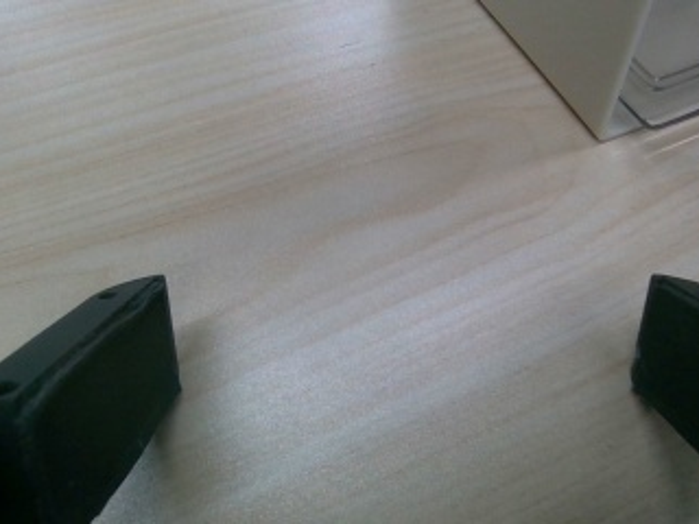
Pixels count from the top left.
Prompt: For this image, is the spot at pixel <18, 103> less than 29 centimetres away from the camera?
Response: yes

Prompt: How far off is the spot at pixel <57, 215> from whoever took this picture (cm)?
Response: Maybe 14.9 centimetres.

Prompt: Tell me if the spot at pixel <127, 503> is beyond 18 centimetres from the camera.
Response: no

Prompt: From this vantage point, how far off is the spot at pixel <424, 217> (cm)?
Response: 14.4 centimetres, roughly.

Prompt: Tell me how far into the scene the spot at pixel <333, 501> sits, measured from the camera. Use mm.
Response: That's 109 millimetres.

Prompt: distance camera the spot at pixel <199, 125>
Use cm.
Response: Roughly 16.4 centimetres.

